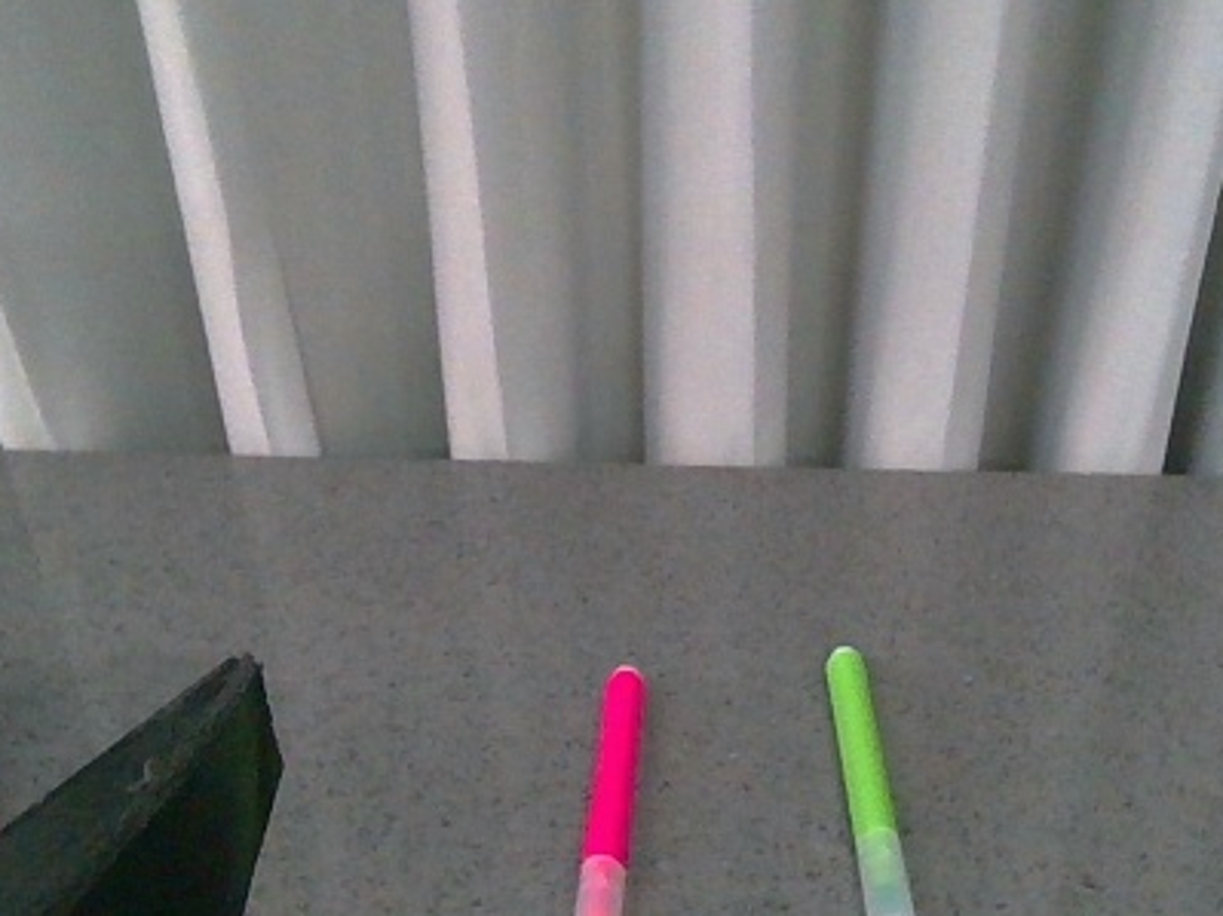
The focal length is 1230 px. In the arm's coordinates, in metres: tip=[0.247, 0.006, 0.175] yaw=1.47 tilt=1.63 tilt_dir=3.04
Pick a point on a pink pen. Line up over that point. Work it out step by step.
Pink pen: pixel (608, 825)
Spot straight below the gripper: below the image
Gap right in the image ≈ -0.032 m
Gap up in the image ≈ 0.233 m
Image right, in the arm's axes = (cos(yaw), sin(yaw)) = (cos(1.47), sin(1.47)) = (0.101, 0.995)
Image up, in the arm's axes = (-sin(yaw), cos(yaw)) = (-0.995, 0.101)
Move = gap right × image right + gap up × image up = -0.032 × (0.101, 0.995) + 0.233 × (-0.995, 0.101) = (-0.235, -0.008) m
Target = tip + move = (0.247, 0.006) + (-0.235, -0.008) = (0.012, -0.002) m
Length of the move = √((-0.235)² + (-0.008)²) = 0.235 m
Lined up before the move (within 0.02 m)? 0.235 ≥ 0.02, so no
